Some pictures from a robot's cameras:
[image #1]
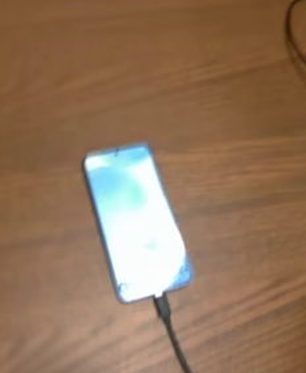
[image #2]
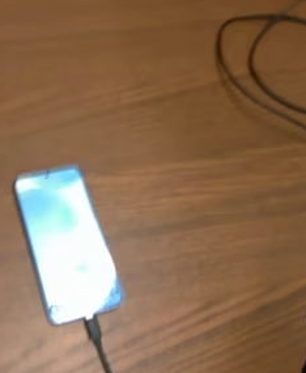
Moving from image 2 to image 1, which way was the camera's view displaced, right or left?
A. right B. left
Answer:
B
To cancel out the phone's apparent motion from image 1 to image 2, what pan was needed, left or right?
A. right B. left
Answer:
B
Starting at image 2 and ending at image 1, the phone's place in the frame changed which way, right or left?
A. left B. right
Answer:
B
